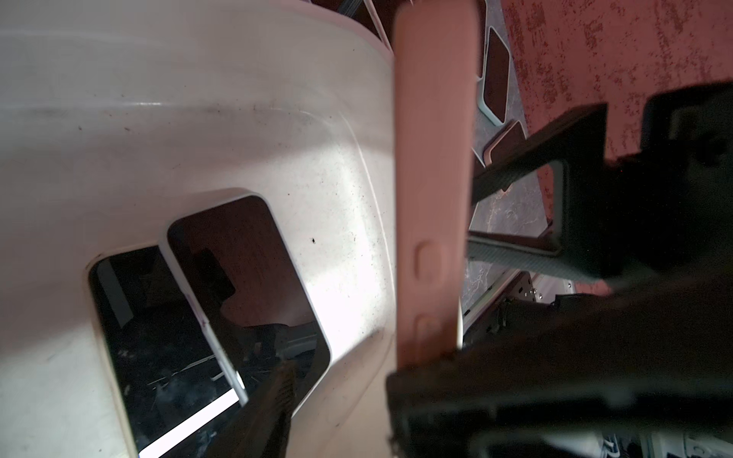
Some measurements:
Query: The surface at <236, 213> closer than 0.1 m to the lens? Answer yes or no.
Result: No.
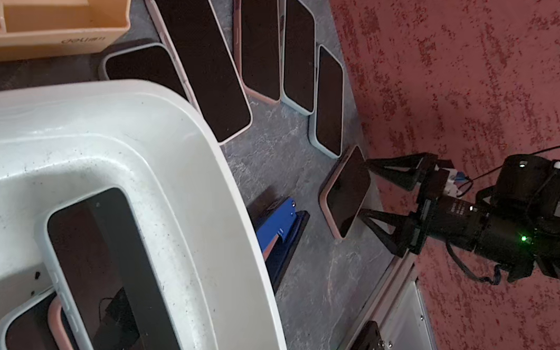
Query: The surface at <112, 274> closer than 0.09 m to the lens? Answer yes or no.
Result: No.
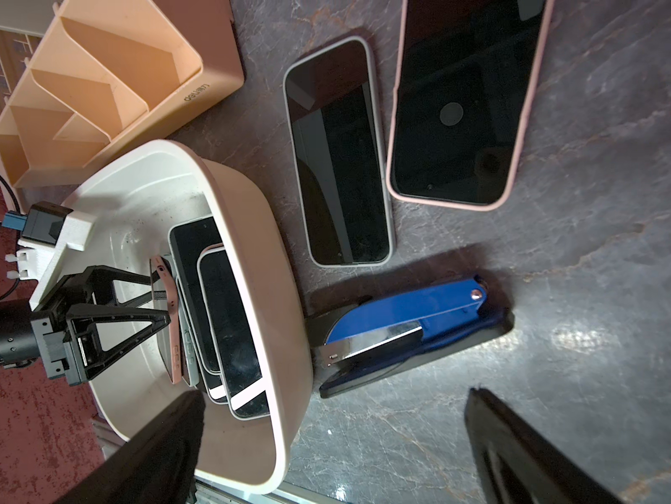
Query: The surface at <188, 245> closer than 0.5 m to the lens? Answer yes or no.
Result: Yes.
